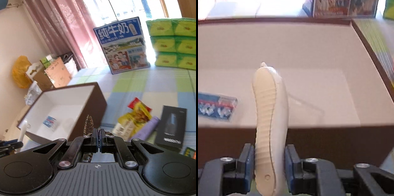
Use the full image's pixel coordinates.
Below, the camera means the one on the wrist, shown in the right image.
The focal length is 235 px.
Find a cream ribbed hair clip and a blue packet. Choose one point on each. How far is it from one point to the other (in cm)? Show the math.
Cream ribbed hair clip: at (271, 121), depth ≈ 15.3 cm
Blue packet: at (213, 107), depth ≈ 36.0 cm
Gap in the image plane ≈ 9.2 cm
Depth gap = 36.0 − 15.3 = 20.7 cm
Total distance = √(gap in the image plane² + depth gap²) = √(9.2² + 20.7²) = 22.7 cm
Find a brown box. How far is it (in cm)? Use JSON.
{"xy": [333, 146], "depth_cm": 24.5}
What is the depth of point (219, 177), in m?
0.08
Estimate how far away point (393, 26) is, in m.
0.64
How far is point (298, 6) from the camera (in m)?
0.71
